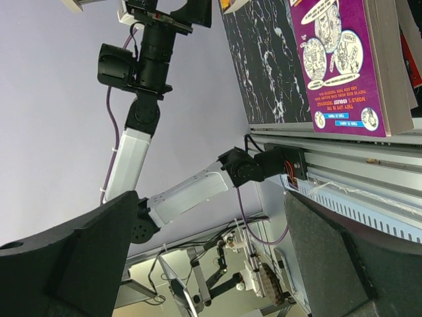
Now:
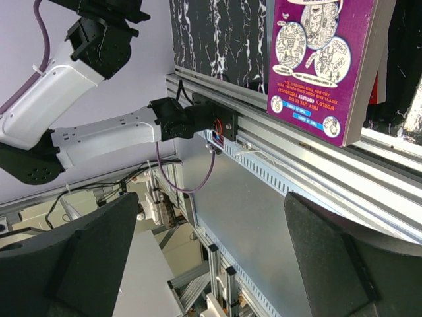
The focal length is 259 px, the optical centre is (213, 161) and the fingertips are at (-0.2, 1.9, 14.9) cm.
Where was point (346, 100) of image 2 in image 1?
[372, 84]
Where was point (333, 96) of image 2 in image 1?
[360, 87]
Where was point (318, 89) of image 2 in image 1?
[346, 86]
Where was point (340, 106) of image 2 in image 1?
[369, 93]
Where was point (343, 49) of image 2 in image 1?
[352, 37]
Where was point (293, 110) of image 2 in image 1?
[334, 119]
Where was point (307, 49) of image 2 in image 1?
[327, 55]
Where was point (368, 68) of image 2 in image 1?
[384, 45]
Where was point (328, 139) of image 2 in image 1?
[371, 134]
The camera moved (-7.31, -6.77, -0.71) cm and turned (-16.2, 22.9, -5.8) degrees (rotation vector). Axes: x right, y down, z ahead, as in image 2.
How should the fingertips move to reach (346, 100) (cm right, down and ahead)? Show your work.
Same point in image 1: (372, 84)
Lens distortion: small
Without the rotation = (372, 84) rotated by (16.2, -22.9, 5.8) degrees = (272, 26)
Disparity in x = 272 - 346 = -74 px
Pixels from centre = 272 - 213 = 59 px
Depth = (focal length * move right - pixels from centre * move ahead) / disparity = (259 * (-7.31) - 59 * (-0.71)) / (-74) = (-1893.29 - (-41.89)) / (-74) = -1851.4 / (-74) = 25.0 cm
Right of the camera ~ 13.0 cm
Down from the camera ~ -5.9 cm
Offset = (right, down, depth) - fingertips = (13.0, -5.9, 25.0) - (-0.2, 1.9, 14.9) = (13.2, -7.8, 10.1) cm
Would the fingertips close on that exact spot? no
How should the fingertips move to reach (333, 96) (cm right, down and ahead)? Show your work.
Same point in image 1: (360, 87)
Lens distortion: small
Without the rotation = (360, 87) rotated by (16.2, -22.9, 5.8) degrees = (262, 26)
Disparity in x = 262 - 333 = -71 px
Pixels from centre = 262 - 213 = 49 px
Depth = (focal length * move right - pixels from centre * move ahead) / disparity = (259 * (-7.31) - 49 * (-0.71)) / (-71) = (-1893.29 - (-34.79)) / (-71) = -1858.5 / (-71) = 26.2 cm
Right of the camera = (x - centre x) * depth / focal length = (333 - 213) * 26.2 / 259 = 12.1 cm
Down from the camera = (y - centre y) * depth / focal length = (96 - 161) * 26.2 / 259 = -6.6 cm
Offset = (right, down, depth) - fingertips = (12.1, -6.6, 26.2) - (-0.2, 1.9, 14.9) = (12.3, -8.5, 11.3) cm
Would the fingertips close on that exact spot? no
